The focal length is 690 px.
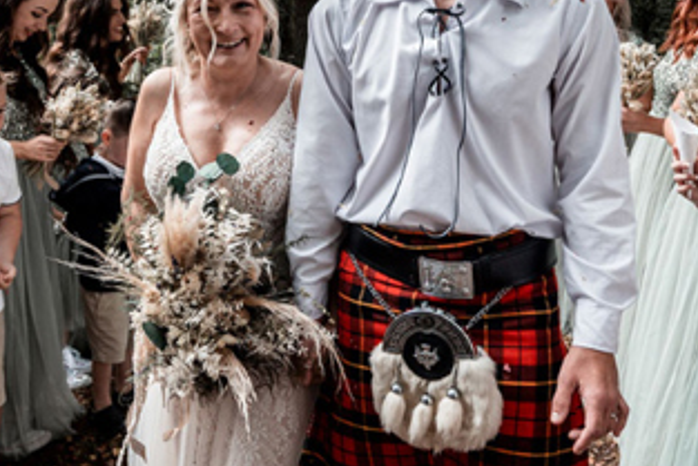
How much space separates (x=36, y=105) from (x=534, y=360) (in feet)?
9.93

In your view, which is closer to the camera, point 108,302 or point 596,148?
point 596,148

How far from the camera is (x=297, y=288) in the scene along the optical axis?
2310 mm

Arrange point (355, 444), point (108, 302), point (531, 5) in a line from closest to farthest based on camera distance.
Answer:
point (531, 5), point (355, 444), point (108, 302)

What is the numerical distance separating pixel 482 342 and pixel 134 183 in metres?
1.51

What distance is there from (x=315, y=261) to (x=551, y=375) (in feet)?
2.64

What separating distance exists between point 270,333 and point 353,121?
2.37 ft

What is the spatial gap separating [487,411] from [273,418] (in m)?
0.75

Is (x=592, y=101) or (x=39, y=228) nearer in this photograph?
(x=592, y=101)

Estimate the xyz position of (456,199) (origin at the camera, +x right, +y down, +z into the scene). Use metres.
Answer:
(0.31, -0.10, 2.02)

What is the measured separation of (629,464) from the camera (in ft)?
12.3

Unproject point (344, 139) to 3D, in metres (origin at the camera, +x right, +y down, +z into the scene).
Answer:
(-0.01, -0.31, 2.25)

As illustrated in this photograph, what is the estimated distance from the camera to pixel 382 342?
85.2 inches

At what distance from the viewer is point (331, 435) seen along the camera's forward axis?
2396mm

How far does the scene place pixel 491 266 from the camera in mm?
2047

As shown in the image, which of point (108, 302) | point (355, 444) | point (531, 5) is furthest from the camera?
point (108, 302)

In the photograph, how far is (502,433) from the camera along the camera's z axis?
6.95 feet

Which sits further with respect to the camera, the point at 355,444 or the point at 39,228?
the point at 39,228

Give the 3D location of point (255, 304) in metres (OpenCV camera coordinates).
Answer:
(-0.29, 0.21, 2.22)

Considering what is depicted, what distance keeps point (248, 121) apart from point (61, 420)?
264 cm

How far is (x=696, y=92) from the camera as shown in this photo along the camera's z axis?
2875mm

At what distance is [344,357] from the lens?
2304 mm

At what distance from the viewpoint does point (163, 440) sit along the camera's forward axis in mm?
2523
